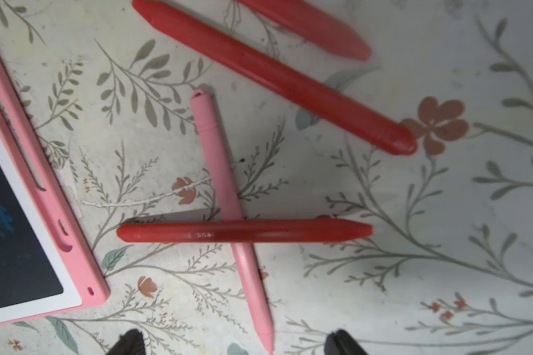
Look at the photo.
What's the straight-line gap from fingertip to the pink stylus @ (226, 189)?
5.5 centimeters.
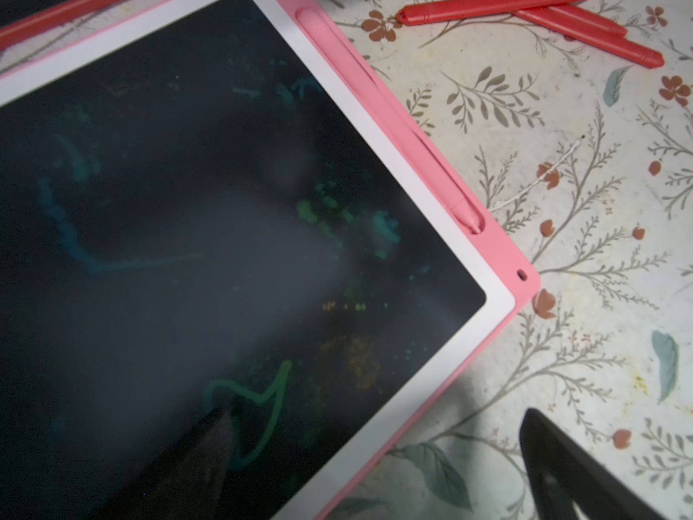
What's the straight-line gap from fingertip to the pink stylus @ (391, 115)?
11.4 centimeters.
